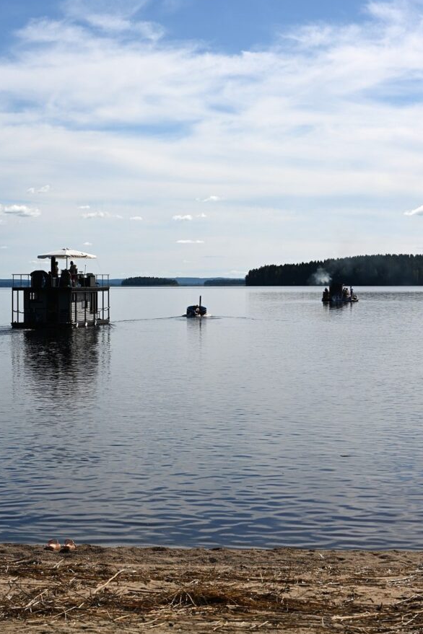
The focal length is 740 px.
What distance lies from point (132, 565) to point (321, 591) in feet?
10.2

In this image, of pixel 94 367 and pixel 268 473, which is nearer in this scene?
pixel 268 473

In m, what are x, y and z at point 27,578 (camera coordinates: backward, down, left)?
(-10.43, 3.66, 2.57)

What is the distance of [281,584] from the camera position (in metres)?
10.2

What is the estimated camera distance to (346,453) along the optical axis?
860 inches

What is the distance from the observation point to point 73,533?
14.4 m

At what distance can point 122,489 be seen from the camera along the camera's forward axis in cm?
1764

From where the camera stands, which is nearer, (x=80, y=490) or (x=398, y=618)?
(x=398, y=618)

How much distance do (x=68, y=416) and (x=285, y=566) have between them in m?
18.1

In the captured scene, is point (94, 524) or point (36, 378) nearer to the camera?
point (94, 524)

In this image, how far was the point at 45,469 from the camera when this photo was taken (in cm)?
1971

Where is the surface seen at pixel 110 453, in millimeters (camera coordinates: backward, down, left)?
(-21910, 4011, 2959)

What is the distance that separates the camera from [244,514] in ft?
51.1

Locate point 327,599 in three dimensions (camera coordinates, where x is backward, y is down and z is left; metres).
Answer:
(-9.46, 3.58, -1.47)

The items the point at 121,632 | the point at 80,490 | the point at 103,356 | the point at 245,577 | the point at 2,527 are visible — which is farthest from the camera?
the point at 103,356

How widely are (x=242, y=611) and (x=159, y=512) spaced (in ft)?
23.1

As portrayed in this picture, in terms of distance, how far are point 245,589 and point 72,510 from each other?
23.1 feet

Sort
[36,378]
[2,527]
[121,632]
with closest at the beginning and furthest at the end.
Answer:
1. [121,632]
2. [2,527]
3. [36,378]

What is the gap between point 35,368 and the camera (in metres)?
46.4

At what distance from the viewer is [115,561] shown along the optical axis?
471 inches

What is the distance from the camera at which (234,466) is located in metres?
20.0

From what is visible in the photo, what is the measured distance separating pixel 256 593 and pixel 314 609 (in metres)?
0.92

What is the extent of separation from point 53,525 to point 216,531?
10.8 ft
